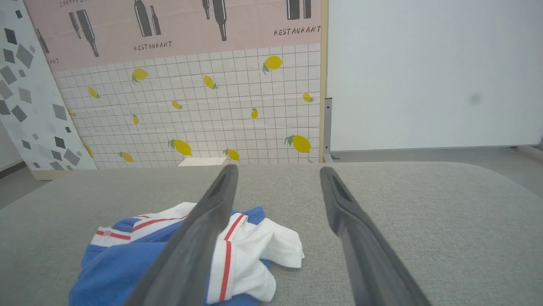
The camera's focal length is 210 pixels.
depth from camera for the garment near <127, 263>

Around 6.4 inches

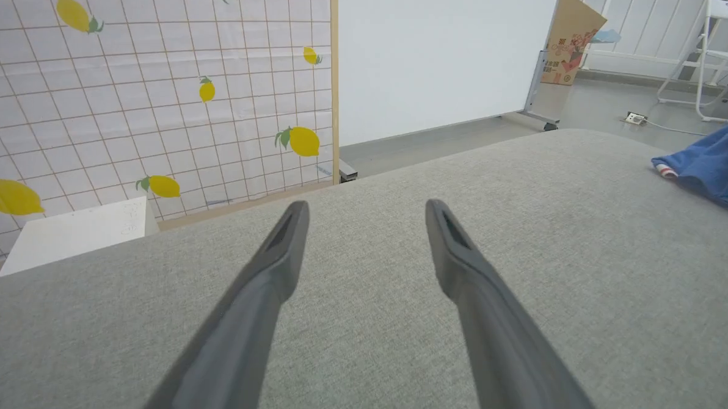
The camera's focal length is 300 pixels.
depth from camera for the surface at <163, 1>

Around 17.7 inches

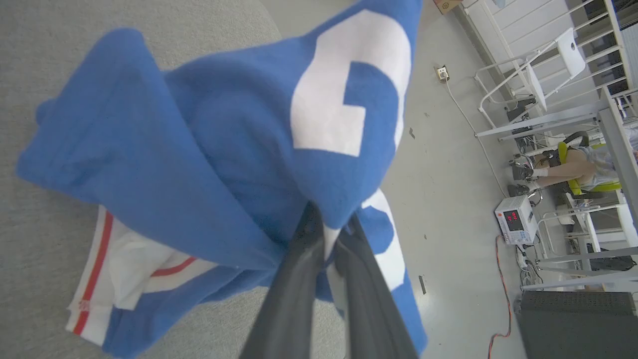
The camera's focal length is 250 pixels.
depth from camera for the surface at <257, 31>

Around 11.8 inches

